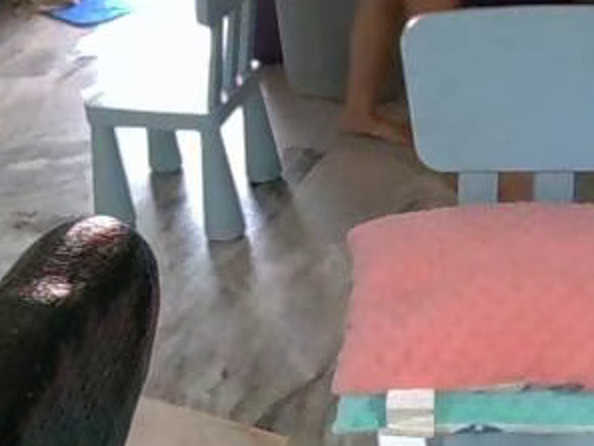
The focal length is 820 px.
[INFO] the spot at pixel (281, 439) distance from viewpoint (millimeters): 1242
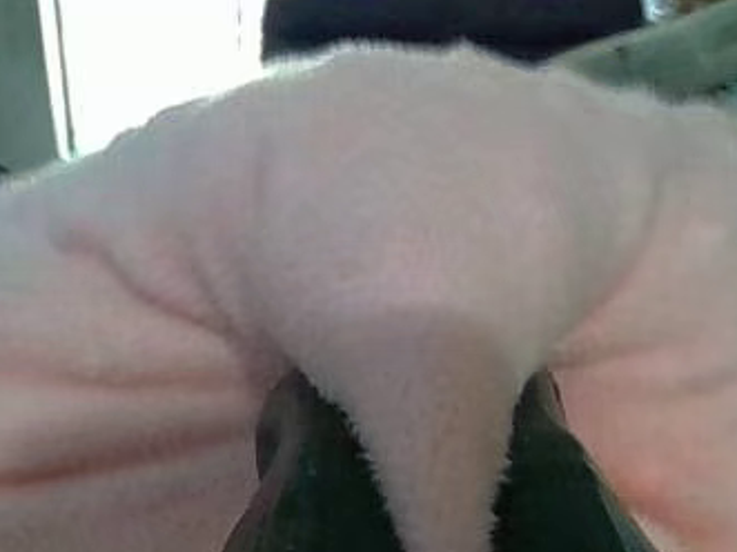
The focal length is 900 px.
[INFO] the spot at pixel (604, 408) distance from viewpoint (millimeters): 111
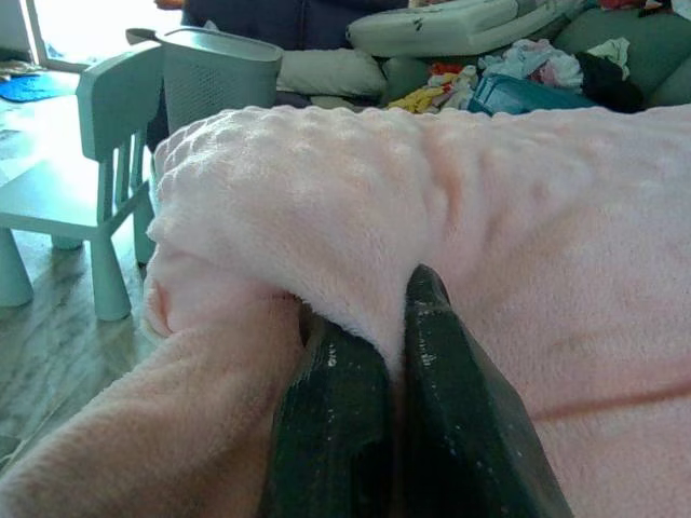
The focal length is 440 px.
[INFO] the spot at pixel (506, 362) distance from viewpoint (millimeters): 92
